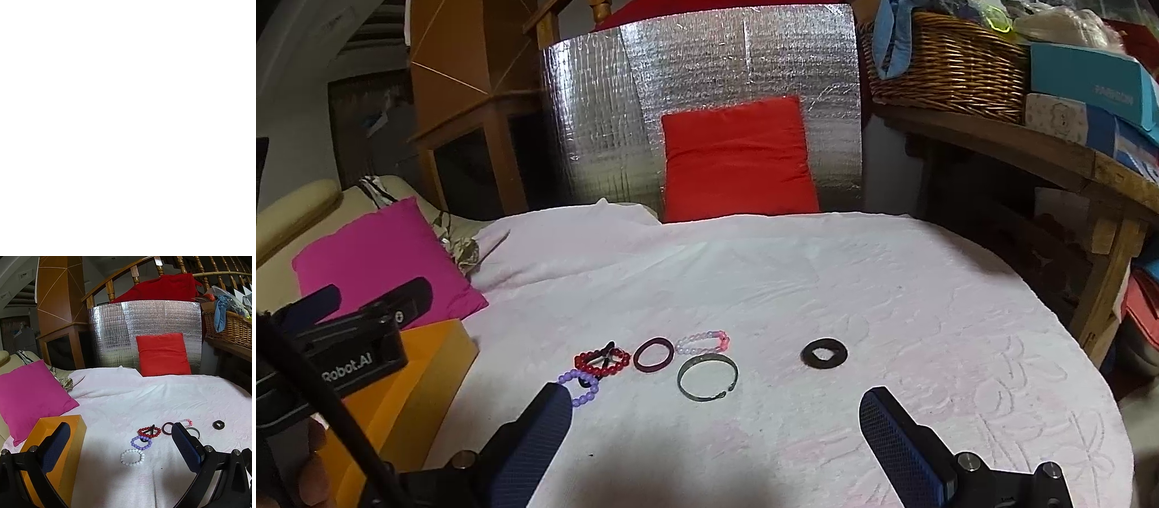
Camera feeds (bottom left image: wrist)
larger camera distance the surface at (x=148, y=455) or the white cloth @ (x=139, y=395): the white cloth @ (x=139, y=395)
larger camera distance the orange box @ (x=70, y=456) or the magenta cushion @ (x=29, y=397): the magenta cushion
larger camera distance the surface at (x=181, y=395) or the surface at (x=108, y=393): the surface at (x=108, y=393)
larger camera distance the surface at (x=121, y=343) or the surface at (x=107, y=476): the surface at (x=121, y=343)
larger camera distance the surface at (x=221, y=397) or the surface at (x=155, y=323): the surface at (x=155, y=323)
